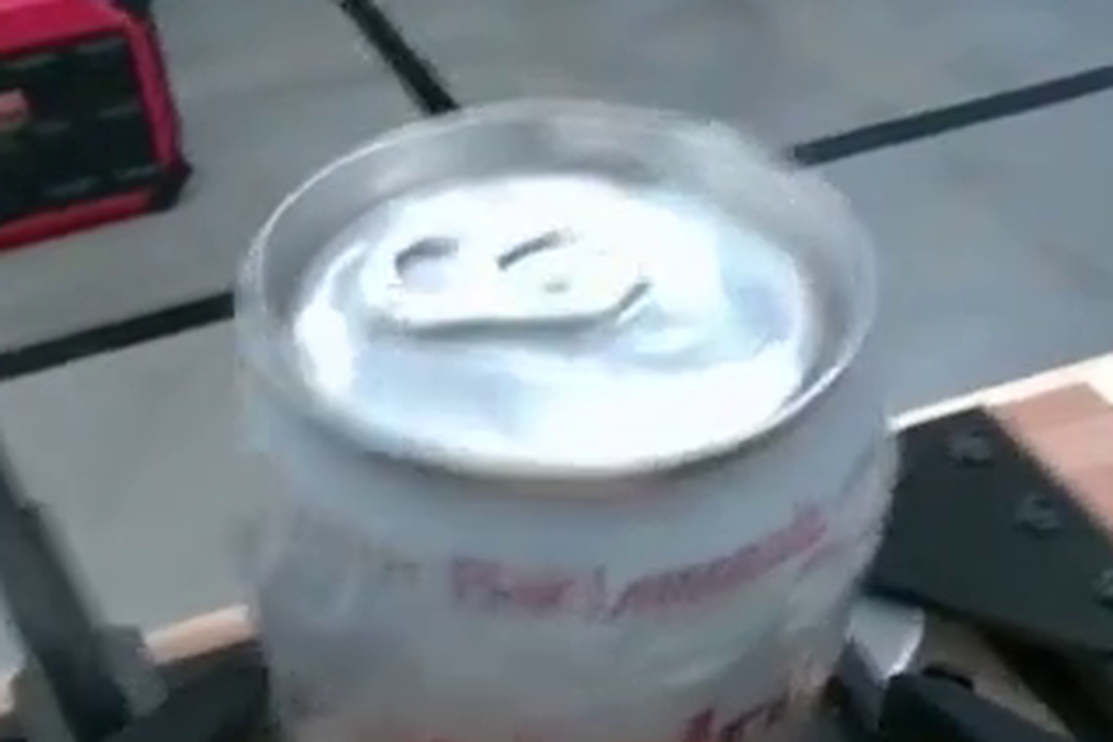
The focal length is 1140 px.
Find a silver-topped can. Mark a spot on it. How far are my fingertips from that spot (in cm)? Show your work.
Where the fingertips would meet: at (580, 725), depth ≈ 10.9 cm
Silver-topped can: at (565, 404), depth ≈ 8.7 cm
Ahead = object depth - fingertip depth = 8.7 - 10.9 = -2.2 cm
Right of the fingertips ≈ -0.3 cm
Down from the fingertips ≈ -2.8 cm
Total distance = sqrt(ahead^2 + right^2 + down^2) = sqrt((-2.2)^2 + (-0.3)^2 + (-2.8)^2) = 3.6 cm
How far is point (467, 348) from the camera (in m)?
0.090
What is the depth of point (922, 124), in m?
1.993
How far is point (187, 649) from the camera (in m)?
0.209
